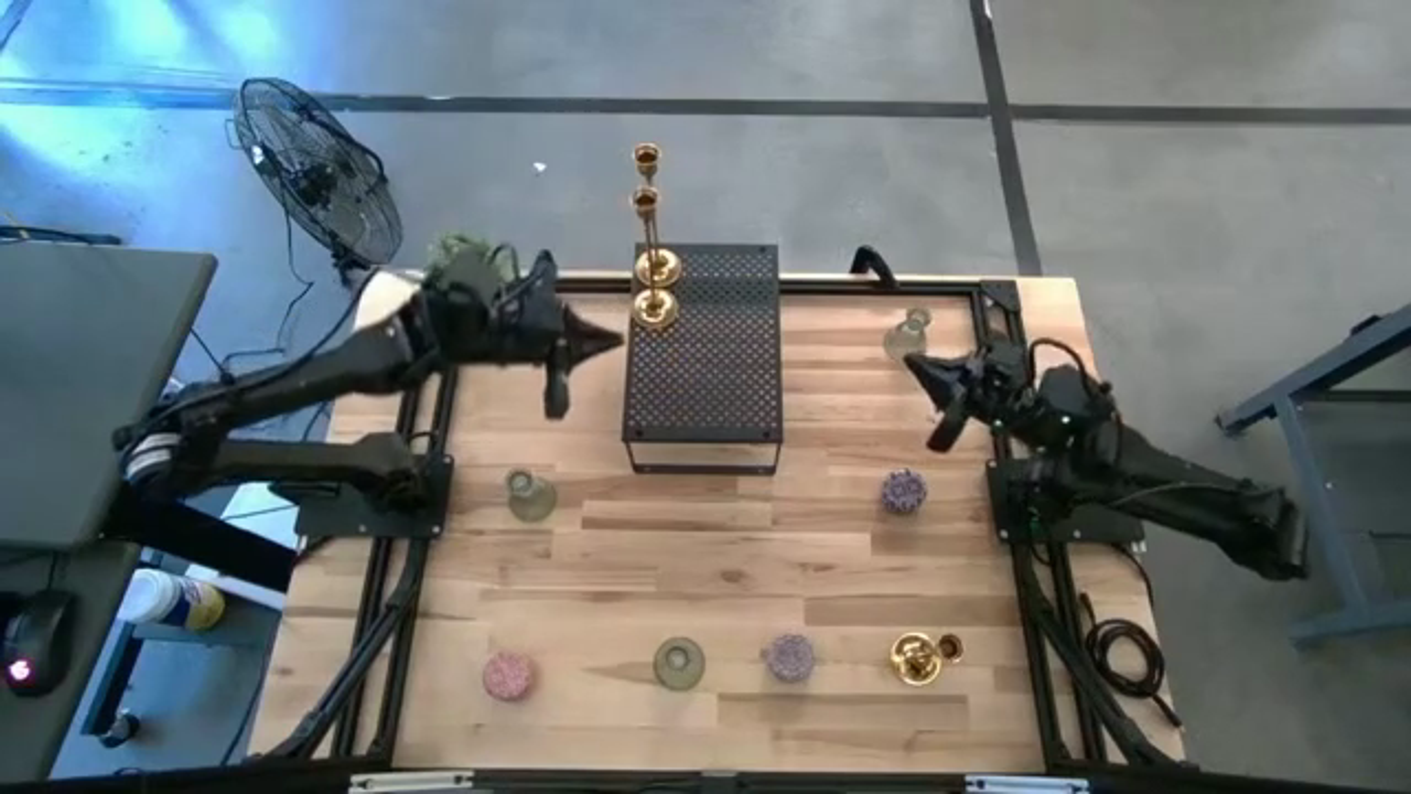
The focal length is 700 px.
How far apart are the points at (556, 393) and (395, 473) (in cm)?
28.5
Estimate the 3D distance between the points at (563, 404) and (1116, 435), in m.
0.640
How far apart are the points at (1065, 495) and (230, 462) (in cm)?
98.6
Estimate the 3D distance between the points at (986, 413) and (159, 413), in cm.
90.9
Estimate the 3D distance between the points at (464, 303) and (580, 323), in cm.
16.0
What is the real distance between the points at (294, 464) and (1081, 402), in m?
0.886
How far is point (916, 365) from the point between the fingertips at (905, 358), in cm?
2.1
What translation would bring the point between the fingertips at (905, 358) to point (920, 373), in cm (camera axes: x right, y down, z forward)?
1.5, 2.0, -1.5
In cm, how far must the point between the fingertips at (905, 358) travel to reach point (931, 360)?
3.3
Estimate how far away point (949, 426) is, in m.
0.813
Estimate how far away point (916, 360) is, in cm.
89.8
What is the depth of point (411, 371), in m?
0.728
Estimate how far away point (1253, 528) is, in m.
0.804
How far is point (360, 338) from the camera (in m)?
0.734
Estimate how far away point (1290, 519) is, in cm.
82.9
